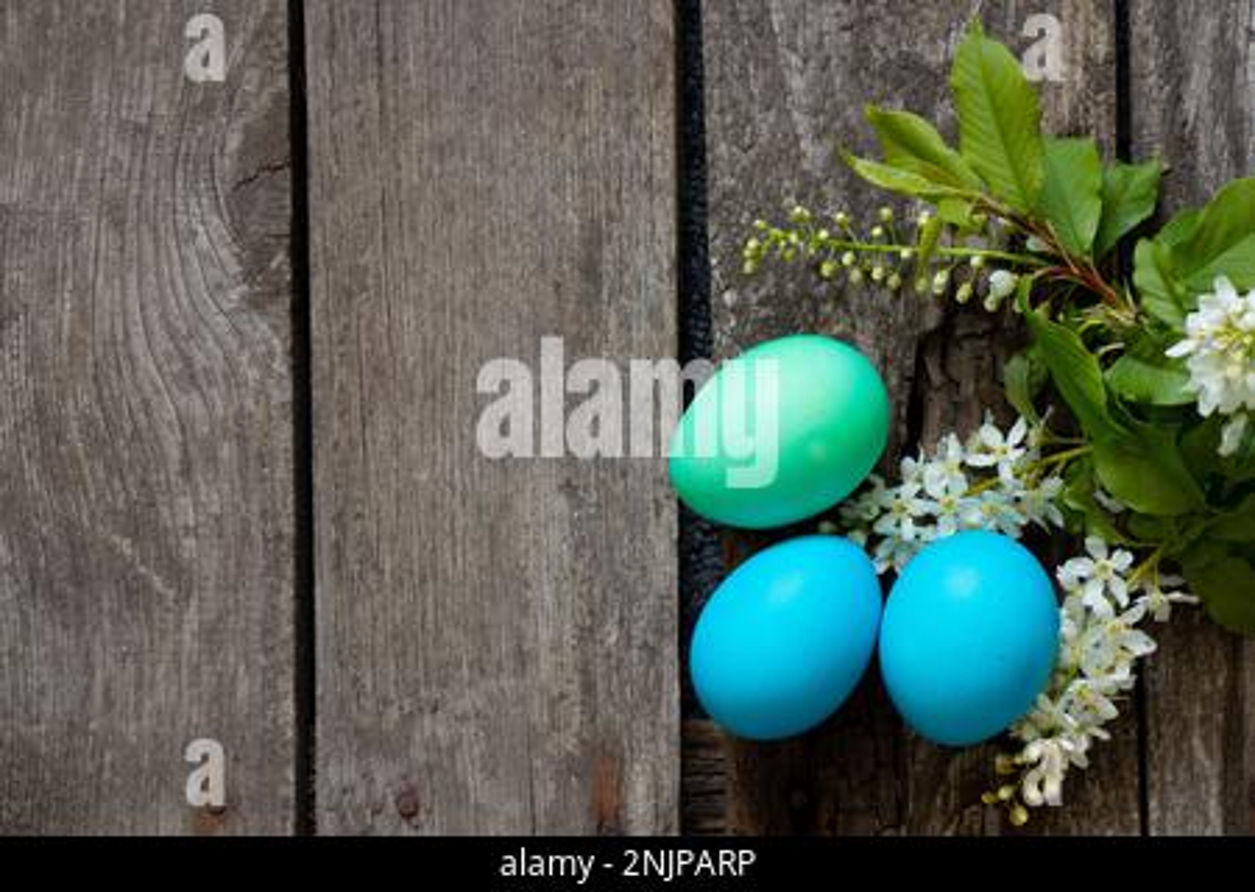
How long would a straight line from the blue egg at <969, 636> to the turquoise egg at <782, 433> be?
6.7 cm
What's the camera depth reading for the white flower at <1097, 575>?
62.1 cm
How far is the green leaf at <999, 121> from where the picture was taken?
60.4 cm
In this picture, how far from the camera is the blue egg at <969, 636>?
58.9 cm
